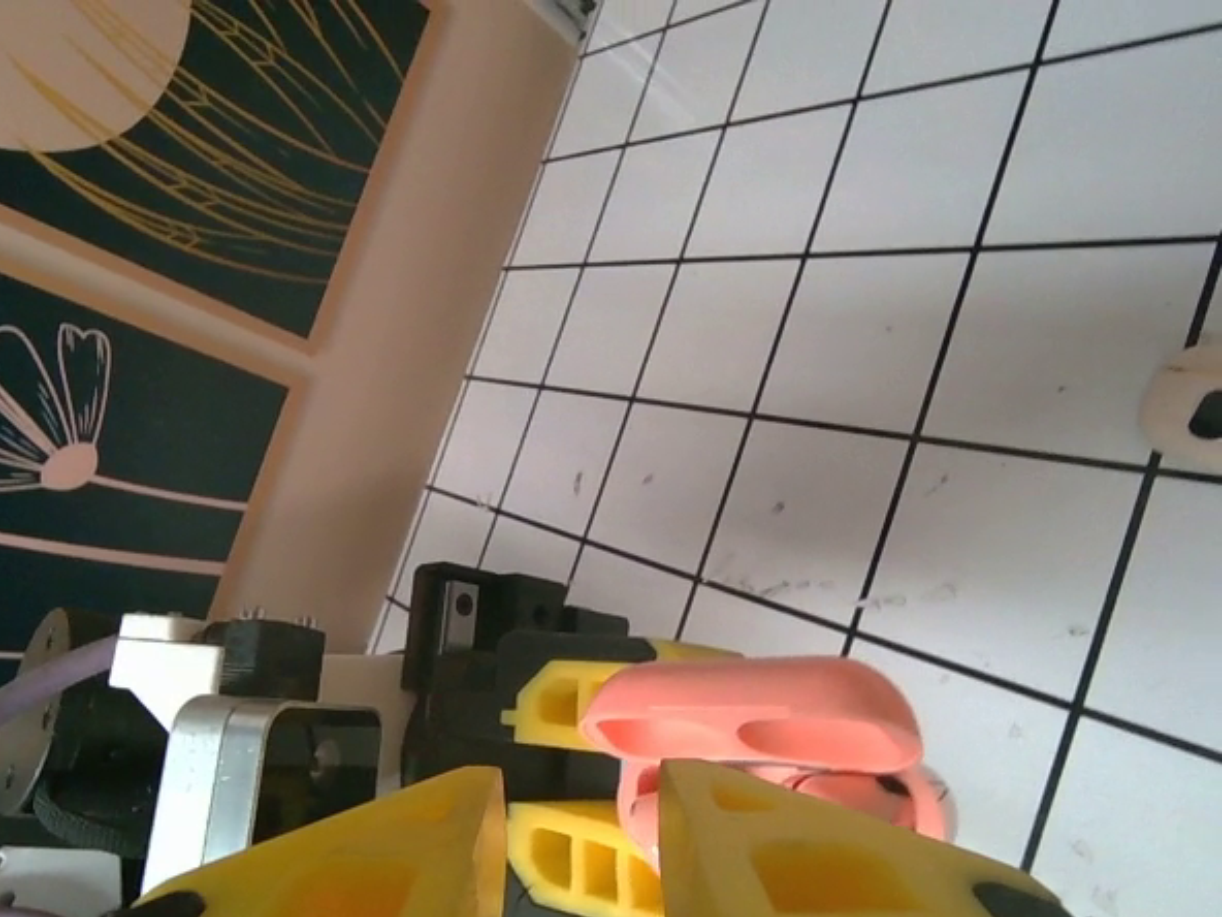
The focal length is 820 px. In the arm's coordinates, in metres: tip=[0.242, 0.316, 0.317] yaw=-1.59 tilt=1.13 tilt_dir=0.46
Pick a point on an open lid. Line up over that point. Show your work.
Open lid: pixel (754, 721)
Where the gripper would land: (1178, 871)
Error right in the image: about -0.007 m
Error up in the image: about 0.018 m
Image right, in the arm's axes = (cos(yaw), sin(yaw)) = (cos(-1.59), sin(-1.59)) = (-0.019, -1.000)
Image up, in the arm's axes = (-sin(yaw), cos(yaw)) = (1.000, -0.019)
Move = error right * image right + error up * image up = -0.007 * (-0.019, -1.000) + 0.018 * (1.000, -0.019) = (0.018, 0.007) m
Goal = tip + move = (0.242, 0.316) + (0.018, 0.007) = (0.260, 0.323) m
Length of the move = sqrt(0.018^2 + 0.007^2) = 0.019 m
Lined up already (within 0.02 m)? 0.019 < 0.02, so yes
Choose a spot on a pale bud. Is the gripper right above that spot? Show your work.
Pale bud: pixel (1185, 397)
Where the gripper would land: (1178, 871)
Error right in the image: about 0.057 m
Error up in the image: about 0.158 m
Image right, in the arm's axes = (cos(yaw), sin(yaw)) = (cos(-1.59), sin(-1.59)) = (-0.019, -1.000)
Image up, in the arm's axes = (-sin(yaw), cos(yaw)) = (1.000, -0.019)
Move = error right * image right + error up * image up = 0.057 * (-0.019, -1.000) + 0.158 * (1.000, -0.019) = (0.157, -0.060) m
Goal = tip + move = (0.242, 0.316) + (0.157, -0.060) = (0.399, 0.256) m
Length of the move = sqrt(0.157^2 + (-0.060)^2) = 0.168 m
Lined up (within 0.02 m)? 0.168 >= 0.02, so no
